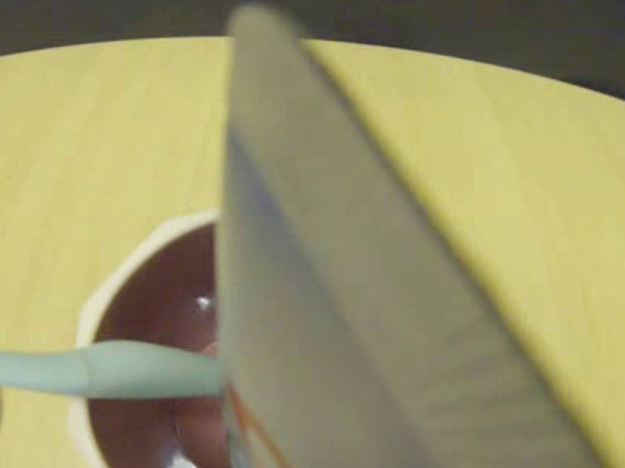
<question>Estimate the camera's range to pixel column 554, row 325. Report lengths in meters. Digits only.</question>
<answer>0.213</answer>
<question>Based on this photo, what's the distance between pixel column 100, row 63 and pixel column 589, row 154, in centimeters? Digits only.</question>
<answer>36.8</answer>
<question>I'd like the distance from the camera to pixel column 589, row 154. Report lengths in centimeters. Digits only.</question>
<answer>29.5</answer>
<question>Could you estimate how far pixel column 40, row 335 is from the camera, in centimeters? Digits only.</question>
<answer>18.8</answer>
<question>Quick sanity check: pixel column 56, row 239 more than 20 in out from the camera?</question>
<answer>no</answer>
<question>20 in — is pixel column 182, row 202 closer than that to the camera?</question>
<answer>yes</answer>
